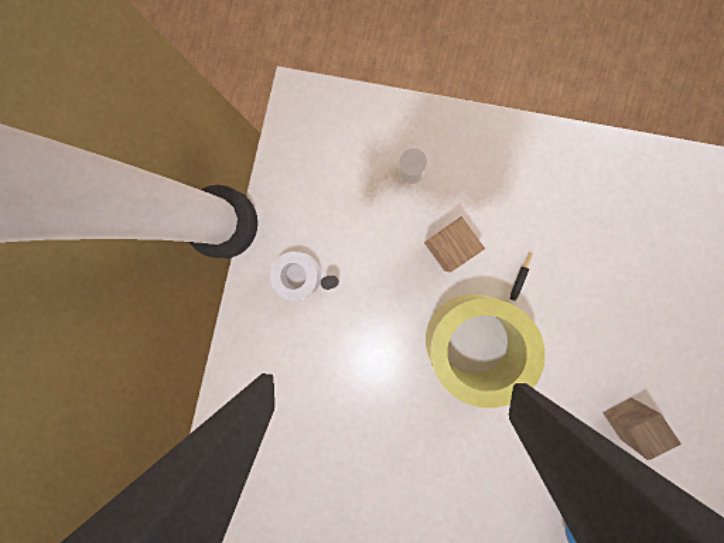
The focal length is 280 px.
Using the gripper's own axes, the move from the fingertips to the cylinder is four centimetres to the right, eleven centimetres up and twenty-three centimetres forward.
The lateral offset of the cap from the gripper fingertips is five centimetres to the left.
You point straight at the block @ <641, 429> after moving twenty-six centimetres to the right and fifteen centimetres down.
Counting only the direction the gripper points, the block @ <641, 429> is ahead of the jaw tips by fifteen centimetres.
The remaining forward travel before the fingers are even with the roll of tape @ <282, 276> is twenty-four centimetres.
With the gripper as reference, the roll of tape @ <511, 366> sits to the right.
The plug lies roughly twenty-seven centimetres from the fingertips.
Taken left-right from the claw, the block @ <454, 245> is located eight centimetres to the right.
